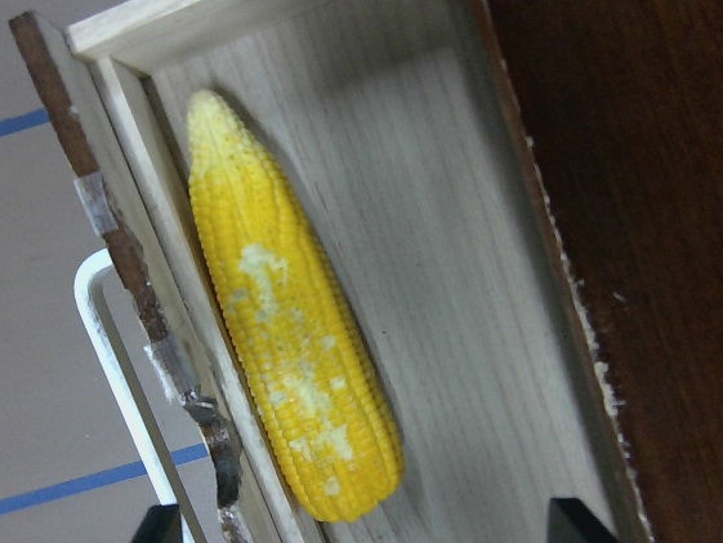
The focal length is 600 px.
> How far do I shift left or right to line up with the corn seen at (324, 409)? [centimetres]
Left 0.9 cm.
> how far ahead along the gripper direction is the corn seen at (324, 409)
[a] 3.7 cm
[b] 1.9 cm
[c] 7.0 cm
c
